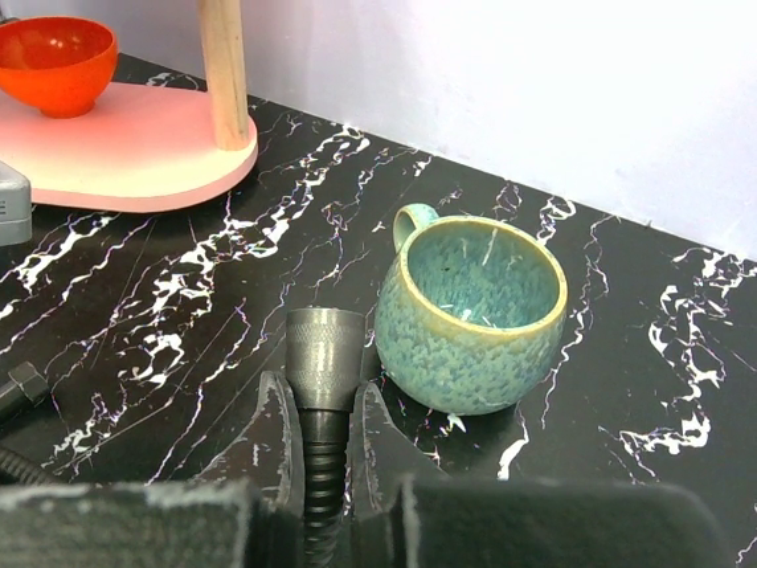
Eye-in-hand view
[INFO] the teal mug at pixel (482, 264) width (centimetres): 9.8
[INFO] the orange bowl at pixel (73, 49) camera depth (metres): 0.459
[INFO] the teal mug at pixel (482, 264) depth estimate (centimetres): 33.5
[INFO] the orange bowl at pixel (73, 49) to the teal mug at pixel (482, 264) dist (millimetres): 409
